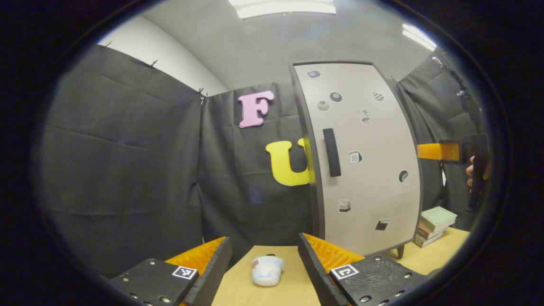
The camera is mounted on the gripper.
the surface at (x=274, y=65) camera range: 2.46 m.
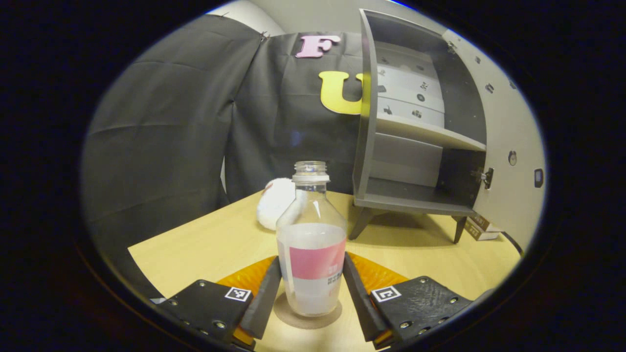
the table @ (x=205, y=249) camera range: 0.33 m.
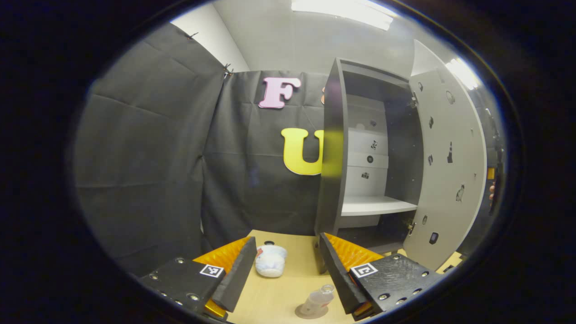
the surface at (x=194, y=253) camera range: 0.81 m.
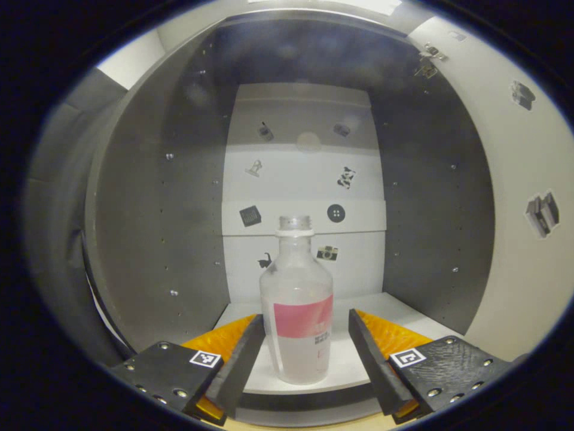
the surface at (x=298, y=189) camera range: 0.54 m.
